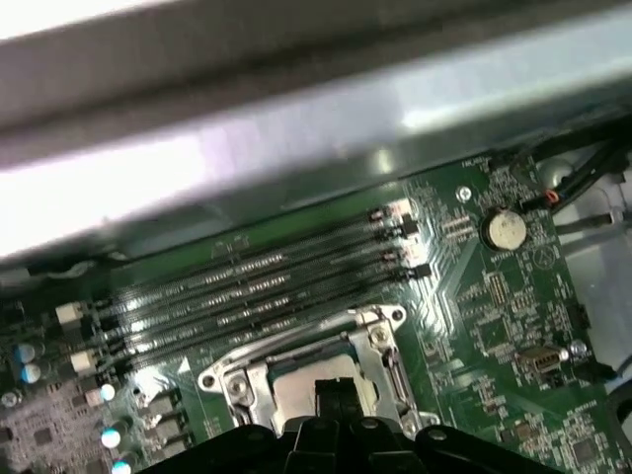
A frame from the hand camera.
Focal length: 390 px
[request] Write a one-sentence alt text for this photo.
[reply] A robot gripper reaches toward the processor socket on a motherboard inside a computer case.
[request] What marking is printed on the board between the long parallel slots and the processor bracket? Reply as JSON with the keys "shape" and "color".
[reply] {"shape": "triangle", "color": "white"}
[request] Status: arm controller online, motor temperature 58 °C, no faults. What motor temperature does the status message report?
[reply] 58 °C
[request] How far is the spot at <424, 271> from me, looking through this camera? No need to be exact.
[reply] ~186mm
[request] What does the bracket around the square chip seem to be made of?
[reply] Shiny silver metal
[request] distance between the spot at <424, 271> and the coin battery at pixel <506, 230>? No need to be exact.
[reply] ~48mm
[request] How far is the spot at <139, 343> from where the picture was taken? No need to be exact.
[reply] ~176mm
